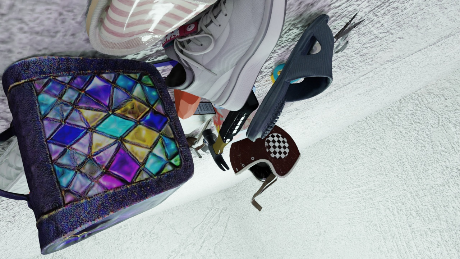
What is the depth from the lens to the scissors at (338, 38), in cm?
65.7
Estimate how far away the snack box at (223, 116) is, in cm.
78.0
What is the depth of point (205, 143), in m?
1.00
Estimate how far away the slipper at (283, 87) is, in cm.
55.4
